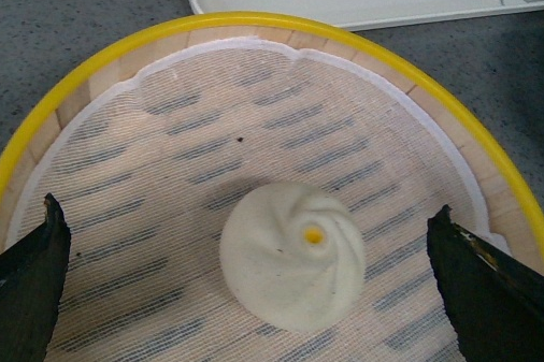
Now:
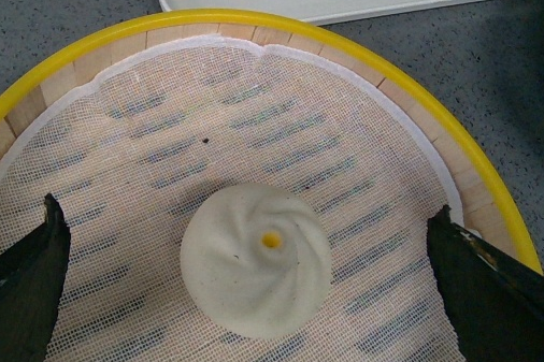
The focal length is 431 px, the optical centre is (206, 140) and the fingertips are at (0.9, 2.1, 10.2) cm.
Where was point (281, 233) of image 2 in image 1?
[323, 230]
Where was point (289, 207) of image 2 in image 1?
[328, 206]
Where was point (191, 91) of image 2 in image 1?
[226, 91]
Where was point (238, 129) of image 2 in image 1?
[271, 129]
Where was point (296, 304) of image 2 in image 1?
[335, 298]
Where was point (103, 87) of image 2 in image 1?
[143, 83]
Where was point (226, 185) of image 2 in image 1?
[260, 183]
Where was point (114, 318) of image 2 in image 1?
[155, 307]
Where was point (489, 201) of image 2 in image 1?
[515, 207]
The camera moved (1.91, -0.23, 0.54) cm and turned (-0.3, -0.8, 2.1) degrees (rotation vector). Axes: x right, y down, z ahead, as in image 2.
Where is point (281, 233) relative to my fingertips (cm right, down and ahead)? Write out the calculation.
Same point in image 1: (323, 230)
Lens distortion: small
Without the rotation = (323, 230) rotated by (0.3, 0.8, -2.1) degrees = (333, 224)
Parallax in x = 333 − 281 = 52 px
Pixels from centre = 333 − 206 = 127 px
Depth = (focal length × move right − pixels from centre × move ahead) / parallax = (431 × 1.91 − 127 × 0.54) / 52 = (823.21 − 68.58) / 52 = 754.63 / 52 = 14.5 cm
Right of the camera = (x − centre x) × depth / focal length = (281 − 206) × 14.5 / 431 = 2.5 cm
Down from the camera = (y − centre y) × depth / focal length = (233 − 140) × 14.5 / 431 = 3.1 cm
Offset = (right, down, depth) − fingertips = (2.5, 3.1, 14.5) − (0.9, 2.1, 10.2) = (1.6, 1.0, 4.3) cm
Would the fingertips close on that exact spot? no
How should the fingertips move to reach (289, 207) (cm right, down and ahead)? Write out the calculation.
Same point in image 1: (328, 206)
Lens distortion: small
Without the rotation = (328, 206) rotated by (0.3, 0.8, -2.1) degrees = (337, 199)
Parallax in x = 337 − 289 = 48 px
Pixels from centre = 337 − 206 = 131 px
Depth = (focal length × move right − pixels from centre × move ahead) / parallax = (431 × 1.91 − 131 × 0.54) / 48 = (823.21 − 70.74) / 48 = 752.47 / 48 = 15.7 cm
Right of the camera = (x − centre x) × depth / focal length = (289 − 206) × 15.7 / 431 = 3.0 cm
Down from the camera = (y − centre y) × depth / focal length = (207 − 140) × 15.7 / 431 = 2.4 cm
Offset = (right, down, depth) − fingertips = (3.0, 2.4, 15.7) − (0.9, 2.1, 10.2) = (2.1, 0.3, 5.5) cm
Would the fingertips close on that exact spot? no
